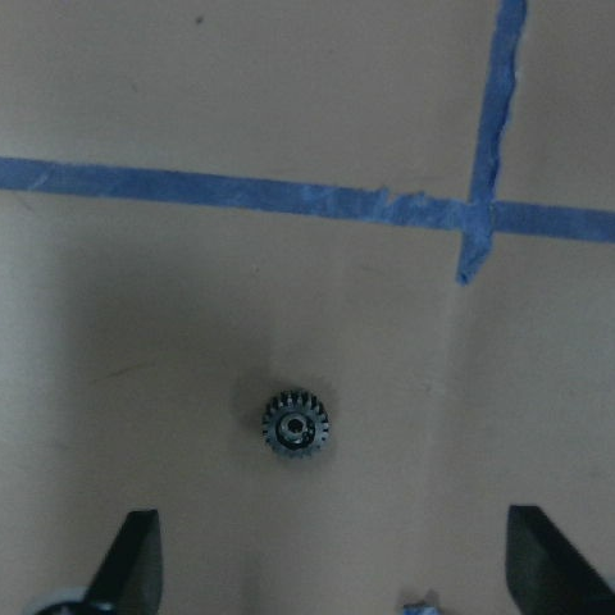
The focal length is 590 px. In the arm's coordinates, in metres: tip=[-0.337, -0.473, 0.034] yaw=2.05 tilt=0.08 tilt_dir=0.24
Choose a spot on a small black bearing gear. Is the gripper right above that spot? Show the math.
Small black bearing gear: at (296, 422)
Going straight down, the gripper lands at: (322, 452)
Offset right in the image ≈ -0.009 m
Offset up in the image ≈ 0.014 m
Image right, in the arm's axes = (cos(yaw), sin(yaw)) = (cos(2.05), sin(2.05)) = (-0.461, 0.887)
Image up, in the arm's axes = (-sin(yaw), cos(yaw)) = (-0.887, -0.461)
Move = offset right × image right + offset up × image up = -0.009 × (-0.461, 0.887) + 0.014 × (-0.887, -0.461) = (-0.008, -0.014) m
New position = tip + move = (-0.337, -0.473) + (-0.008, -0.014) = (-0.345, -0.487) m
Length of the move = √((-0.008)² + (-0.014)²) = 0.016 m
Lined up (within 0.02 m)? 0.016 < 0.02, so yes
